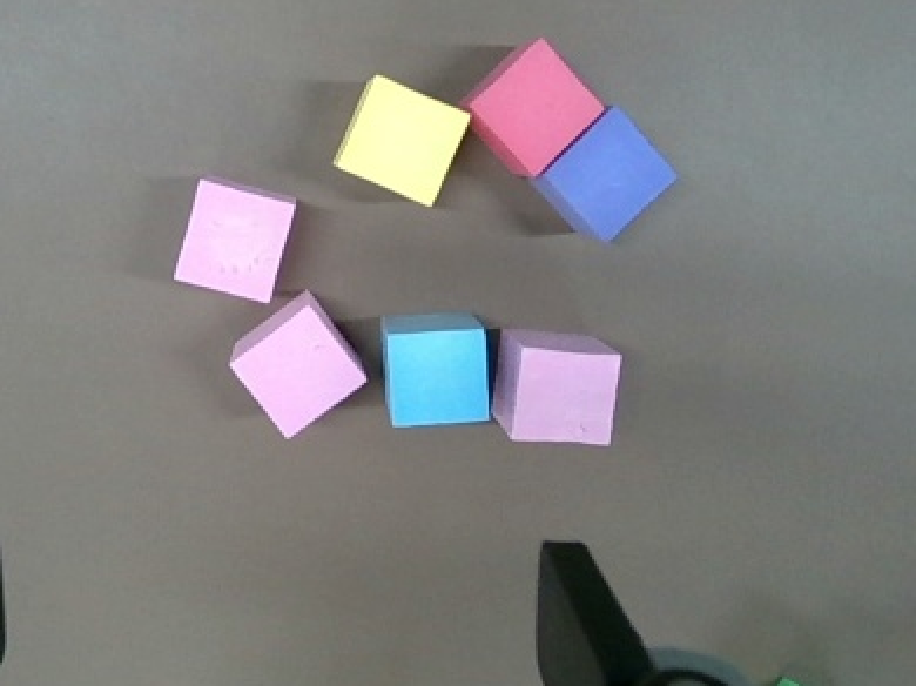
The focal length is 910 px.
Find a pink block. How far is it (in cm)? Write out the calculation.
Pixel: (297, 362)
Edge pixels: (265, 323), (329, 409)
Apparent size = √((329 − 265)² + (409 − 323)²) = 107 px
Actual size ≈ 6.7 cm
Distance from the camera = focal length × actual size / apparent size = 910 × 6.7 / 107 = 57.0 cm
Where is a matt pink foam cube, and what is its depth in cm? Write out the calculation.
Pixel: (238, 222)
Edge pixels: (221, 290), (248, 188)
Apparent size = √((248 − 221)² + (290 − 188)²) = 106 px
Actual size ≈ 6.4 cm
Distance from the camera = focal length × actual size / apparent size = 910 × 6.4 / 106 = 54.9 cm
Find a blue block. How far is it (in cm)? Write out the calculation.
Pixel: (430, 351)
Edge pixels: (386, 373), (487, 365)
Apparent size = √((487 − 386)² + (373 − 365)²) = 101 px
Actual size ≈ 6.3 cm
Distance from the camera = focal length × actual size / apparent size = 910 × 6.3 / 101 = 56.8 cm
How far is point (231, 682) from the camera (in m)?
0.65
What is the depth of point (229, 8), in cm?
59.3
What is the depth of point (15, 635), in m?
0.64
